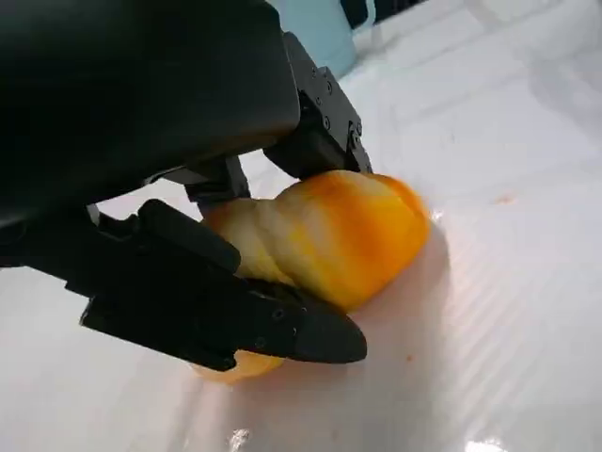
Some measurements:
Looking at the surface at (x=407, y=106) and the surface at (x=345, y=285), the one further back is the surface at (x=407, y=106).
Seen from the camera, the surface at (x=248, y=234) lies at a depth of 12 centimeters.
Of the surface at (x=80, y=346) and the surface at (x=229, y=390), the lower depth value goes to the surface at (x=229, y=390).
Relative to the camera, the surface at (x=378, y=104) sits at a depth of 26 centimeters.
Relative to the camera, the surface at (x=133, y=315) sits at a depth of 8 centimeters.
